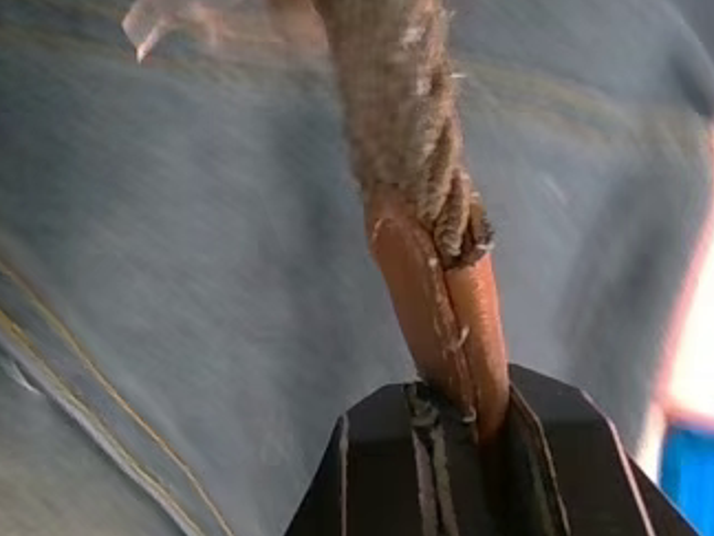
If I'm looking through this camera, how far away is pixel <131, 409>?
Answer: 17.3 centimetres.
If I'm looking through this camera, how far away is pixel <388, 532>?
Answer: 6.4 centimetres.
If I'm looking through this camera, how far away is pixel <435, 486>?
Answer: 6.9 centimetres.
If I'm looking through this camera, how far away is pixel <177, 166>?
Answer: 17.2 centimetres.
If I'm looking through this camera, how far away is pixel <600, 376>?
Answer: 26.3 centimetres.
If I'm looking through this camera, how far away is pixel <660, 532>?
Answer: 6.4 centimetres.
